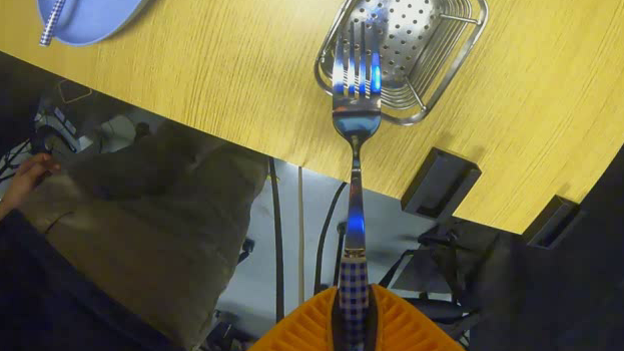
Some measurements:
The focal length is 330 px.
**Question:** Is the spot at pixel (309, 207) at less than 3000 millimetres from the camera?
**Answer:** yes

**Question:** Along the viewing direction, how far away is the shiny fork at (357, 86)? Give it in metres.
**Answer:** 0.175 metres

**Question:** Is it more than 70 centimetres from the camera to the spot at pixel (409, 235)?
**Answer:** yes

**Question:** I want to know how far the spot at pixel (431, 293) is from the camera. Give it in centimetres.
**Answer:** 131.3 centimetres

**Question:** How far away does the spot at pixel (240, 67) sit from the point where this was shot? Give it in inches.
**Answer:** 11.2 inches

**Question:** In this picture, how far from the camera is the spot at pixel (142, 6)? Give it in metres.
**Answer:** 0.241 metres

